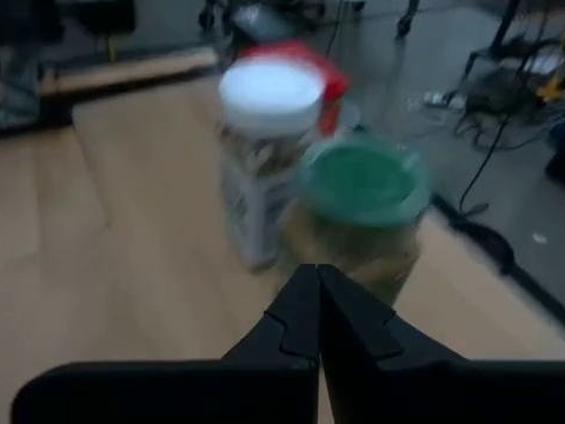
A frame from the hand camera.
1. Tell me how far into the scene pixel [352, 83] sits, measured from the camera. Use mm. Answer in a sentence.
In camera coordinates, pixel [352, 83] has a depth of 2334 millimeters.
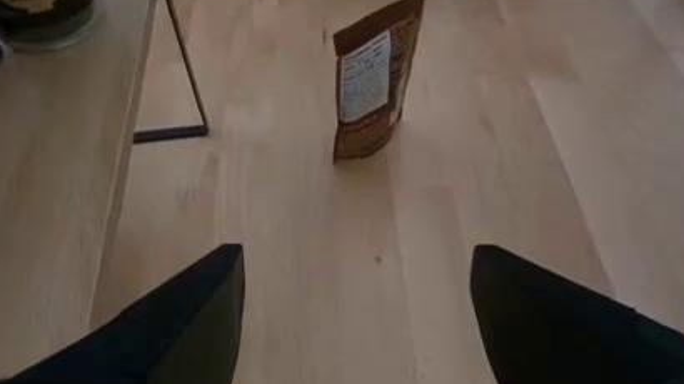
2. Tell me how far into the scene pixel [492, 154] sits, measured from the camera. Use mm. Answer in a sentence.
In camera coordinates, pixel [492, 154] has a depth of 417 millimeters.
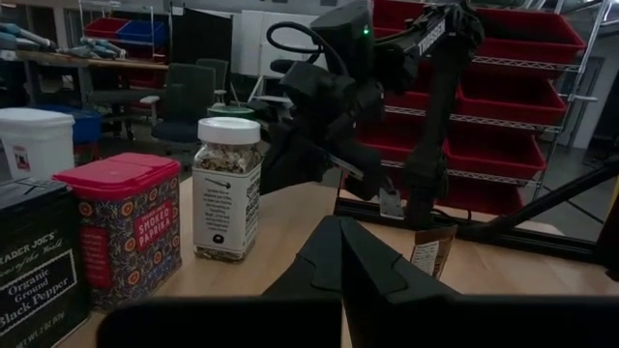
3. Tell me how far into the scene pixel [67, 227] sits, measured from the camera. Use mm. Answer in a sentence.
In camera coordinates, pixel [67, 227] has a depth of 153 millimeters.
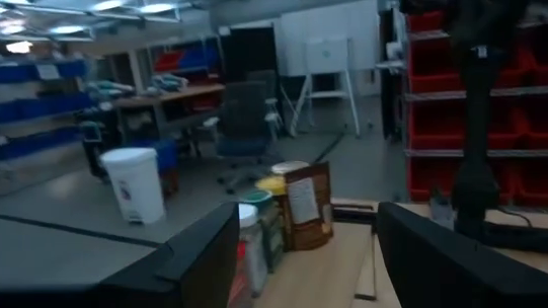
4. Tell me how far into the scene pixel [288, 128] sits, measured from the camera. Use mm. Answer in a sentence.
In camera coordinates, pixel [288, 128] has a depth of 5478 millimeters.
